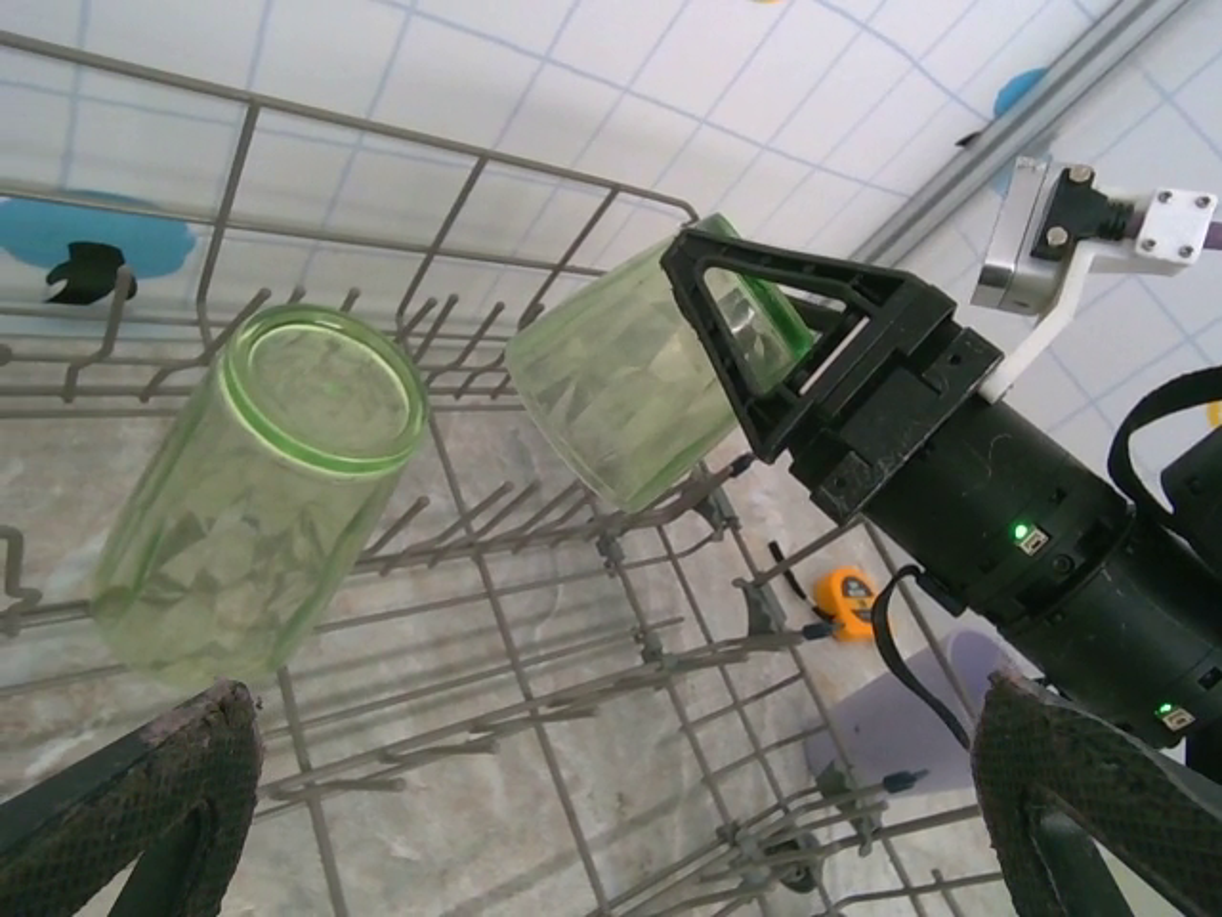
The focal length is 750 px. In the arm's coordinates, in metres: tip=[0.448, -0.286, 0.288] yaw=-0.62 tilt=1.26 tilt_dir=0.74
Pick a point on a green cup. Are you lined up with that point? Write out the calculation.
Green cup: pixel (602, 392)
Where the gripper would land if lowered vertically: below the picture
Gap right in the picture: about 0.047 m
Gap up in the picture: about 0.158 m
Picture right, in the arm's axes = (cos(yaw), sin(yaw)) = (cos(-0.62), sin(-0.62)) = (0.814, -0.581)
Picture up, in the arm's axes = (-sin(yaw), cos(yaw)) = (0.581, 0.814)
Move = gap right * picture right + gap up * picture up = 0.047 * (0.814, -0.581) + 0.158 * (0.581, 0.814) = (0.130, 0.101) m
Target = tip + move = (0.448, -0.286) + (0.130, 0.101) = (0.578, -0.185) m
Length of the move = sqrt(0.130^2 + 0.101^2) = 0.165 m
Lined up (within 0.02 m)? 0.165 >= 0.02, so no
